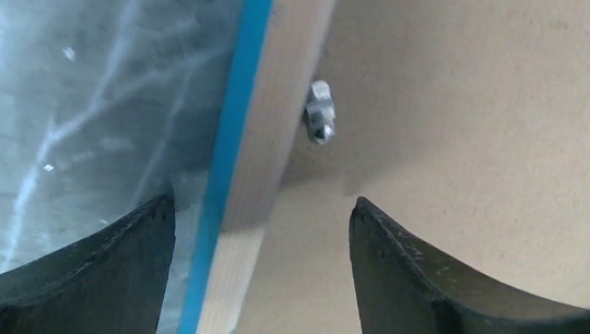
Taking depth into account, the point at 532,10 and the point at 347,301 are 0.137 meters apart.
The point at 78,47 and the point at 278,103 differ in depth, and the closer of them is the point at 78,47.
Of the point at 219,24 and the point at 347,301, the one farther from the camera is the point at 347,301.
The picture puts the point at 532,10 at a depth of 0.144 meters.
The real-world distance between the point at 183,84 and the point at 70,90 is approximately 0.028 meters.
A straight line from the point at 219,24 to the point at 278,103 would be 0.029 meters long.
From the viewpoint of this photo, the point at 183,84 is 0.126 meters away.
